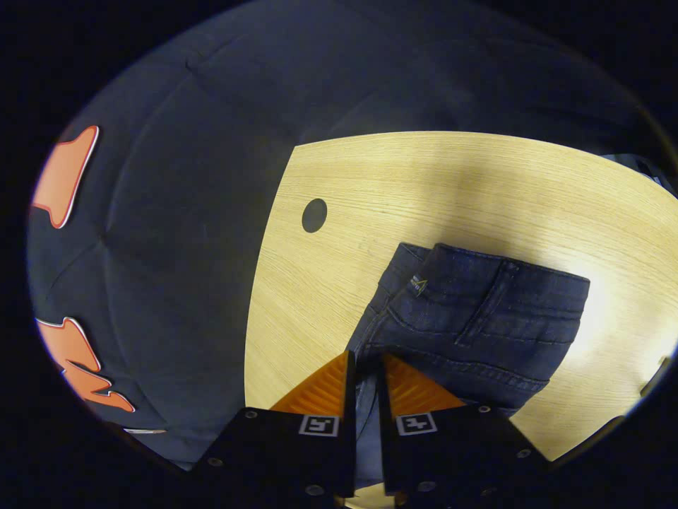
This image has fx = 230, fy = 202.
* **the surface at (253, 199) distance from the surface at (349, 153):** 21 cm
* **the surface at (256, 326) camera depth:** 44 cm
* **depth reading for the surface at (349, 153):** 31 cm
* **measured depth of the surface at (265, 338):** 40 cm
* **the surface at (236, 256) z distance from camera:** 41 cm
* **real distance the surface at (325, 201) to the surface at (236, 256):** 22 cm
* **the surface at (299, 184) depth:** 39 cm
